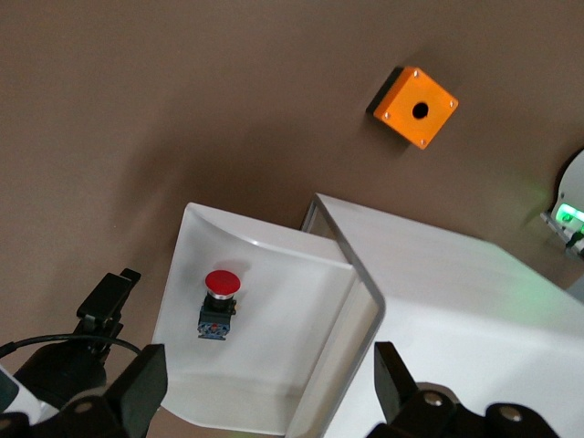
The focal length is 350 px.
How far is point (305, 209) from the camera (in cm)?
55.7
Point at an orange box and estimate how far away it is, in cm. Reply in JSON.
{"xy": [411, 102], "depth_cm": 44.4}
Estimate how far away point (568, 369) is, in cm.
34.8
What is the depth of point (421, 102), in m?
0.450
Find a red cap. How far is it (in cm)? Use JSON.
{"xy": [222, 282], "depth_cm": 40.0}
